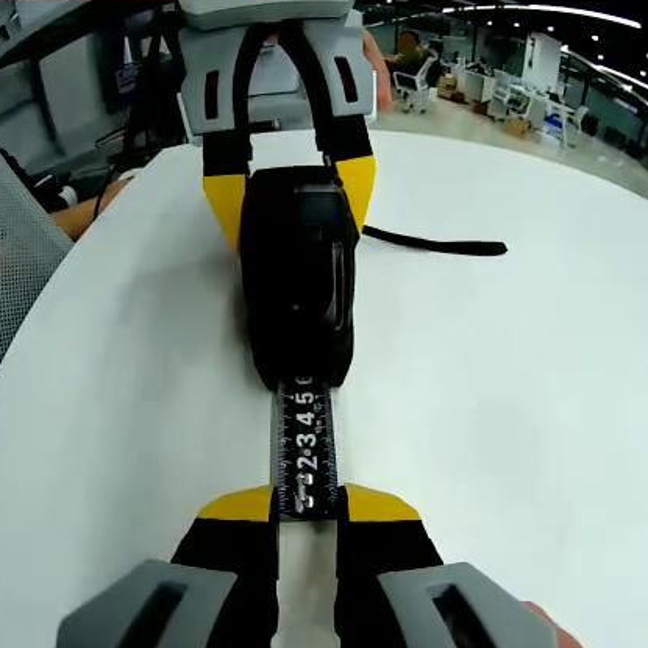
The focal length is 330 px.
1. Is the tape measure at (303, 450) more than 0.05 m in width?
No.
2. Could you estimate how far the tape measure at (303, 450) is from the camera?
12.6 cm.
